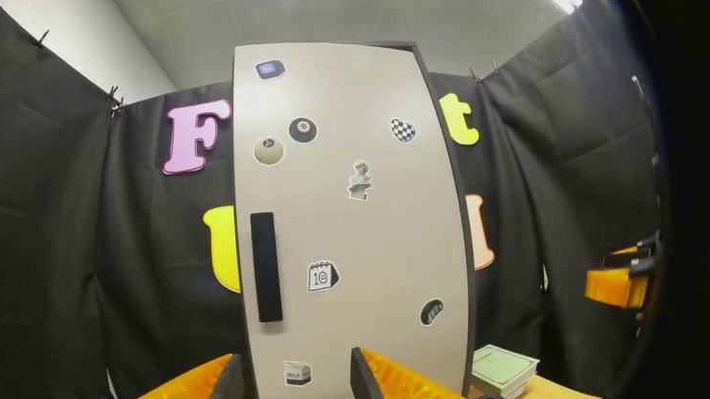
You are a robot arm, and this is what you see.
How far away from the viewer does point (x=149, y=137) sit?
1034 mm or so.
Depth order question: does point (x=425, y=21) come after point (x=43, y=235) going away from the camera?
yes
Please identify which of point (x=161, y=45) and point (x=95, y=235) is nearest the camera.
Pretty sure it's point (x=95, y=235).
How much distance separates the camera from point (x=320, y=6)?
Around 2110 mm.
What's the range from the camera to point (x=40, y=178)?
Point (x=40, y=178) sits about 662 mm away.
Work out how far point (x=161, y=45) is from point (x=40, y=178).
I get 2324 mm.
